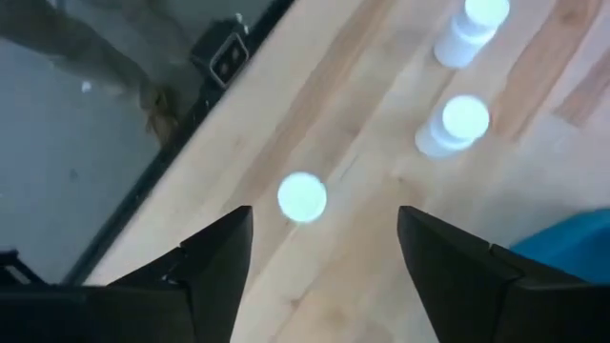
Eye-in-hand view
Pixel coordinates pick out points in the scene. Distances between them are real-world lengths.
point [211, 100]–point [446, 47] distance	0.24 m.
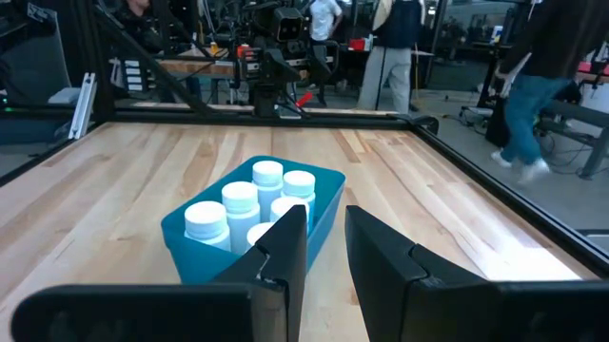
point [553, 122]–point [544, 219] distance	3.62 m.
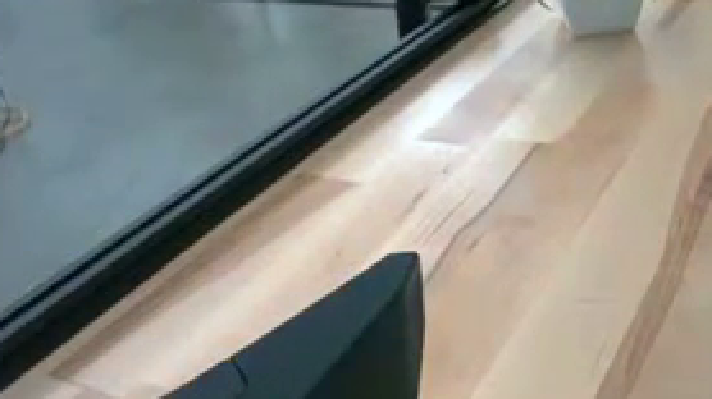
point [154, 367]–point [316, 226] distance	0.10 m.
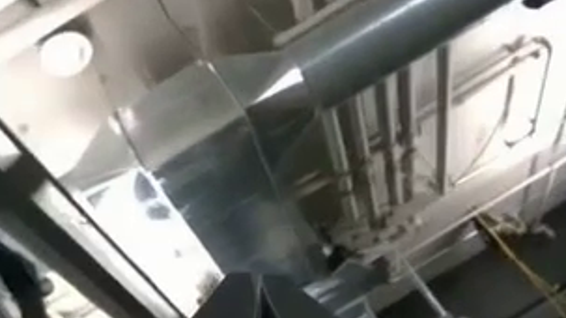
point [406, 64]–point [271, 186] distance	0.81 m.
